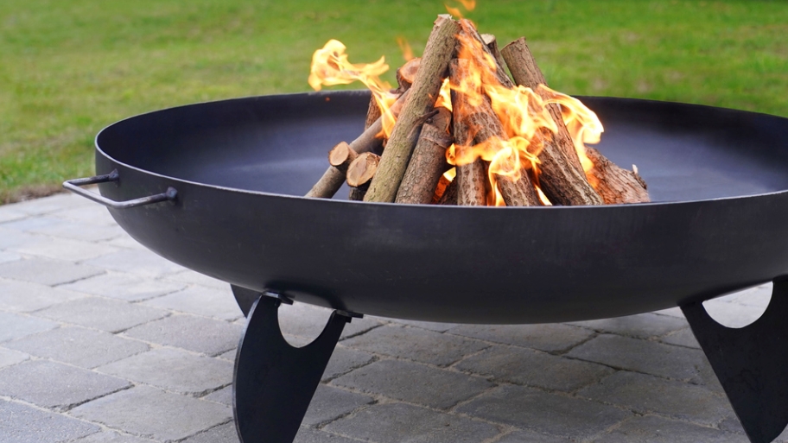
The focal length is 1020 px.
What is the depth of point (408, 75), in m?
2.39
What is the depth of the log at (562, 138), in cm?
211.9
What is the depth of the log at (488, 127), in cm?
209.6
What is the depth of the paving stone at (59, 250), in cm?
327.7
